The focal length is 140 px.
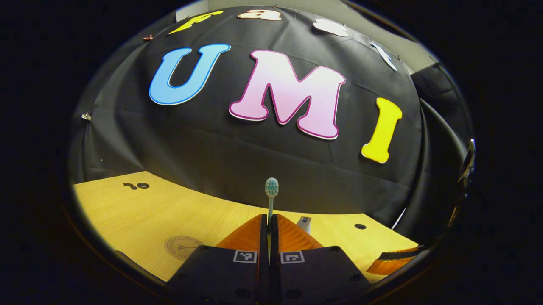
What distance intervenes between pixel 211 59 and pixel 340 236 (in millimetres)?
803

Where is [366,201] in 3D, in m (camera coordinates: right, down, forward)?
(0.437, 0.236, 0.475)

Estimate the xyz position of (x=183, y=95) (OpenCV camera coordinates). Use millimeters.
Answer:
(-292, -229, 344)

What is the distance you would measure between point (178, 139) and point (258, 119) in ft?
0.954

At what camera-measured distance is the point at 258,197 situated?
0.458 m

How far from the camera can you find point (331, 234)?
0.333 metres

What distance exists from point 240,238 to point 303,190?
390 mm

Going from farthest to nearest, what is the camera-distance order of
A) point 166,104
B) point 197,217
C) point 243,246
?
point 166,104, point 197,217, point 243,246

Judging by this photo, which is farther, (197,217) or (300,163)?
(300,163)

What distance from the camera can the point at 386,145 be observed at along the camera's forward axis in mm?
416

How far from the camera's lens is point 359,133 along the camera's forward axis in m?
0.414

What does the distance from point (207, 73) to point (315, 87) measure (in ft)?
1.203

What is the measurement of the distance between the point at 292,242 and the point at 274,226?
32 millimetres

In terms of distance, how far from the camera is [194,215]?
0.312 metres

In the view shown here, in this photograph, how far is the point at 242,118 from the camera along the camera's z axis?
38.7 cm

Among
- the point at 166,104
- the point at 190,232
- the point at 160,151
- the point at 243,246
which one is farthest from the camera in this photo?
the point at 160,151

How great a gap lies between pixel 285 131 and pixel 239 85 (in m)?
0.223

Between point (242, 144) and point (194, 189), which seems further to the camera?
point (194, 189)

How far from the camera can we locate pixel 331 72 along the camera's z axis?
1.220ft

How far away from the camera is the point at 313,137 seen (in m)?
0.411

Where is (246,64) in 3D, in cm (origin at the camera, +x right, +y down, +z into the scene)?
(-7.9, -34.7, 34.9)

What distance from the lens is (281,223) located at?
0.382ft

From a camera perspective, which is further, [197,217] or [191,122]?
[191,122]
